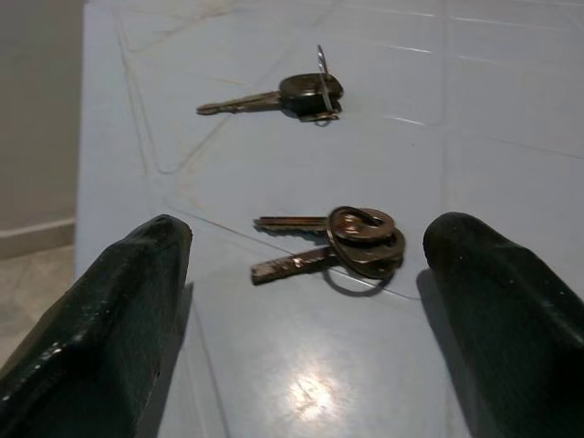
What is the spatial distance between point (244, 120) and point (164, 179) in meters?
0.05

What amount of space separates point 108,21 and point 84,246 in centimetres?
27.7

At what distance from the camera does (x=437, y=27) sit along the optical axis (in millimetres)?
289

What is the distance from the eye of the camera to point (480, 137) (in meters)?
0.17

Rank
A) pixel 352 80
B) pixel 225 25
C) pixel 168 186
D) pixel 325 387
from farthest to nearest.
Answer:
pixel 225 25, pixel 352 80, pixel 168 186, pixel 325 387

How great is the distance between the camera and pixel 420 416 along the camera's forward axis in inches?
3.46

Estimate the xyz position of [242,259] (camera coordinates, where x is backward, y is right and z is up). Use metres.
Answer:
(-0.125, -0.016, -0.016)

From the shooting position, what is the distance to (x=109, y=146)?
16.8cm

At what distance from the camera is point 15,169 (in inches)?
36.04

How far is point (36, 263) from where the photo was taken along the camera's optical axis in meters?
1.02

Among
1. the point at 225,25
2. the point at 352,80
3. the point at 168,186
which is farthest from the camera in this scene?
the point at 225,25

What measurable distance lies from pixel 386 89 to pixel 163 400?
18.1 centimetres

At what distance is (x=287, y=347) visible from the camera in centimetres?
10.2

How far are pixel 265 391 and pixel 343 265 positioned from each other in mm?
46

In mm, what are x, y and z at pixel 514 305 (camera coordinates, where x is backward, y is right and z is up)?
(-67, 41, -17)

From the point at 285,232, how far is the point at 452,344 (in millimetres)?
63

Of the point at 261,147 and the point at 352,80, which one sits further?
the point at 352,80

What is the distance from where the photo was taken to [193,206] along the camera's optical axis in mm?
140

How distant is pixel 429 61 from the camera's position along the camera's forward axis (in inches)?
9.22

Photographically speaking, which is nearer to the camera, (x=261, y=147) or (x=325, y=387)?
(x=325, y=387)

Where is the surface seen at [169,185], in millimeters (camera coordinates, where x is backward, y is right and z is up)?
(-147, -48, 11)

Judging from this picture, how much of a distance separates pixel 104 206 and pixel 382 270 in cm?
10.4

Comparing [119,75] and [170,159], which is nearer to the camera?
[170,159]
